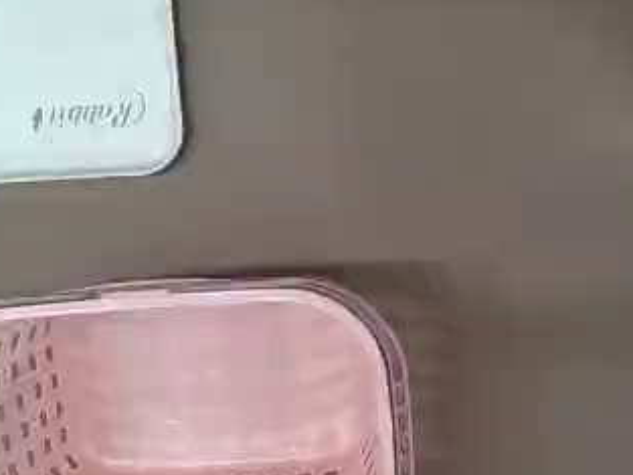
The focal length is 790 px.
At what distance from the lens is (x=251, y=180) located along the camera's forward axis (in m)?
0.60

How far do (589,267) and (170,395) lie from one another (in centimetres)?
34.0

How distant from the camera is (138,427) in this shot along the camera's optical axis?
0.62m

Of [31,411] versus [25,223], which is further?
[25,223]

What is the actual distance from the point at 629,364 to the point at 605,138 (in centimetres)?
17.5

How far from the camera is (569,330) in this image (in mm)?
594

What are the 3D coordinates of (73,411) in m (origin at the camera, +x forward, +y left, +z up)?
(0.624, 0.192, -0.139)

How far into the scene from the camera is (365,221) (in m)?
0.60

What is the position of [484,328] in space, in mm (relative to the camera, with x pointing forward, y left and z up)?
(599, -130, -71)

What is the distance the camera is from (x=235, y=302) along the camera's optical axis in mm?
440

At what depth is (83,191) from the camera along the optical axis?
0.61m

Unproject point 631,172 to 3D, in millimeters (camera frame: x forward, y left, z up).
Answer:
(578, -235, 48)

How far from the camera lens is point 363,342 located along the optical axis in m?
0.43

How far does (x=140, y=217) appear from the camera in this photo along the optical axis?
61.2 centimetres

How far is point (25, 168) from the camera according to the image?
2.011 ft

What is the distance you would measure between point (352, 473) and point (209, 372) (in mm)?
137

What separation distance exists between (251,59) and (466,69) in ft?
0.51

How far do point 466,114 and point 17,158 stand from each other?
13.31 inches

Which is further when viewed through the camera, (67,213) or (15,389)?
(67,213)

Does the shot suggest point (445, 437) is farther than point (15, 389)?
Yes

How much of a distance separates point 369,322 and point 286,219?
19.0 cm
